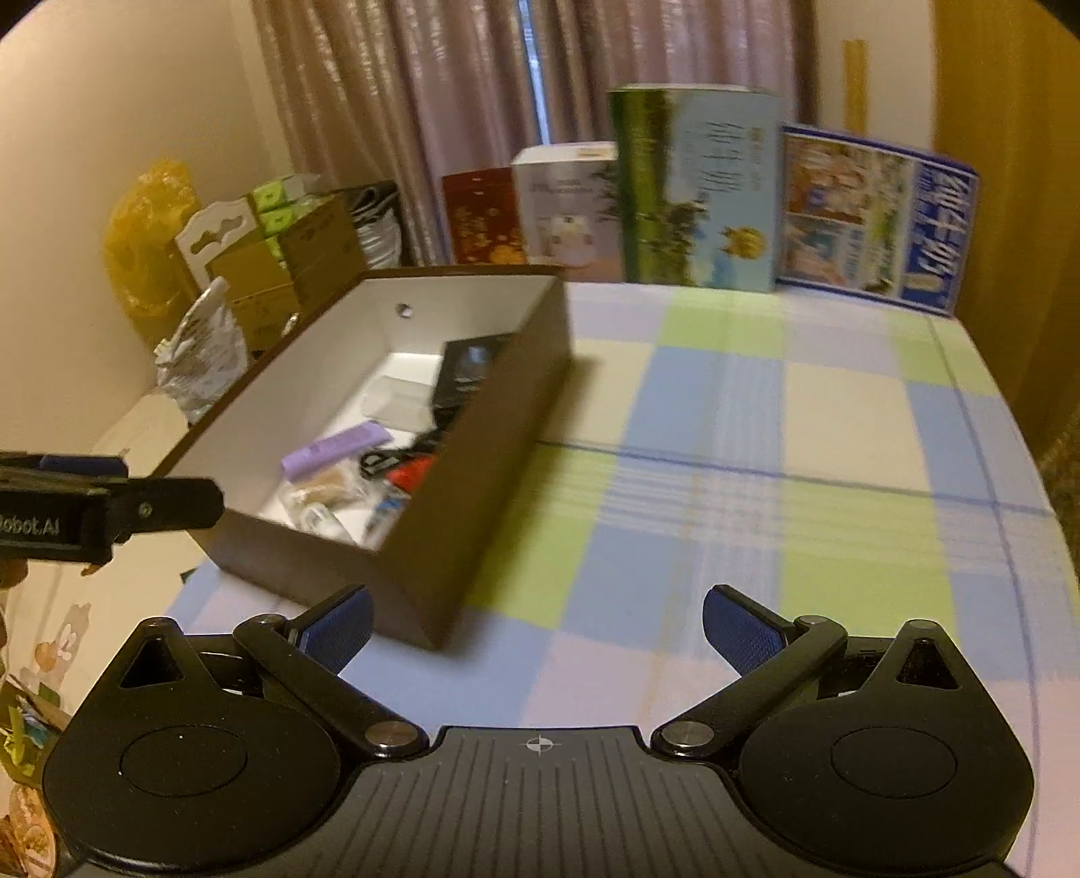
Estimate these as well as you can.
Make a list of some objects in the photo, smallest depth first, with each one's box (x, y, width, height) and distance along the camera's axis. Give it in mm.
1. brown storage box: [155, 266, 416, 381], 274 mm
2. red object: [386, 455, 49, 39], 393 mm
3. purple object: [281, 421, 111, 61], 430 mm
4. black box: [431, 334, 81, 96], 462 mm
5. clear plastic container: [361, 376, 73, 57], 472 mm
6. blue printed box: [779, 125, 200, 189], 486 mm
7. blue printed box: [610, 85, 172, 207], 503 mm
8. cardboard box: [512, 142, 110, 140], 569 mm
9. red object: [442, 167, 84, 97], 628 mm
10. white plastic bag: [155, 278, 94, 146], 973 mm
11. yellow plastic bag: [103, 159, 98, 192], 1045 mm
12. cardboard box: [210, 197, 157, 155], 1149 mm

